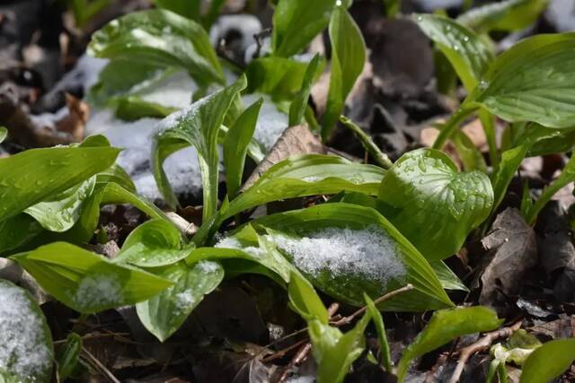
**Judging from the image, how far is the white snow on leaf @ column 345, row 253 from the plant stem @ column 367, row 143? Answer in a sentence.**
The white snow on leaf @ column 345, row 253 and the plant stem @ column 367, row 143 sit about 5.9 inches from each other.

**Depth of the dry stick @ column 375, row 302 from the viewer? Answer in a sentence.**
The distance from the camera to the dry stick @ column 375, row 302 comes out to 24.1 inches.

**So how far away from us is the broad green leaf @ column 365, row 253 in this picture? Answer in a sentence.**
Seen from the camera, the broad green leaf @ column 365, row 253 lies at a depth of 24.8 inches.

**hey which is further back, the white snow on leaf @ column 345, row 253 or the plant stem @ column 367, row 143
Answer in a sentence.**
Comparing the white snow on leaf @ column 345, row 253 with the plant stem @ column 367, row 143, the object at greater depth is the plant stem.

